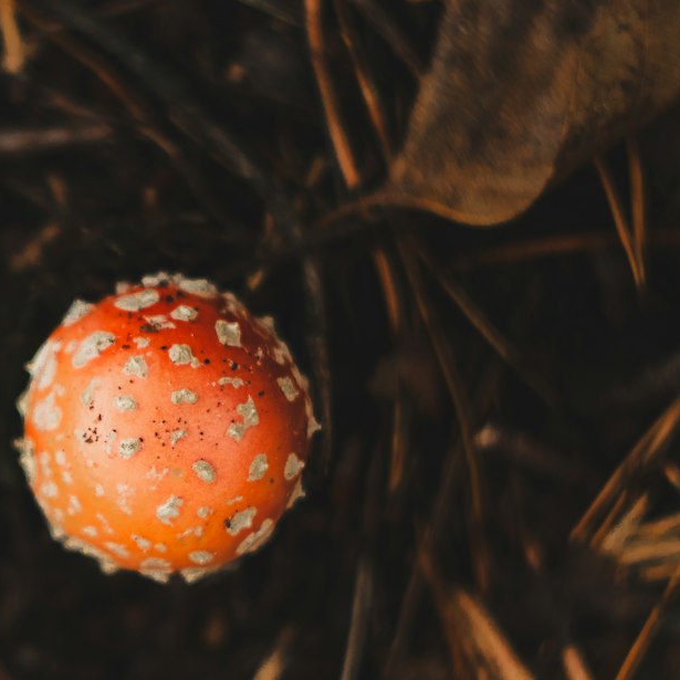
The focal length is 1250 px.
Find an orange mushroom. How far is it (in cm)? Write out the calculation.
Location: (164, 428)
Edge pixels: (161, 581), (168, 275)
Size in pixels = sqrt((168 - 161)^2 + (581 - 275)^2) = 306 px
Real size ≈ 4.3 cm
Distance = focal length * real size / size in pixels = 1250 * 4.3 / 306 = 17.6 cm
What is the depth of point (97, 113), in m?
0.200
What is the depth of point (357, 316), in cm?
20.2
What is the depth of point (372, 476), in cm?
20.5
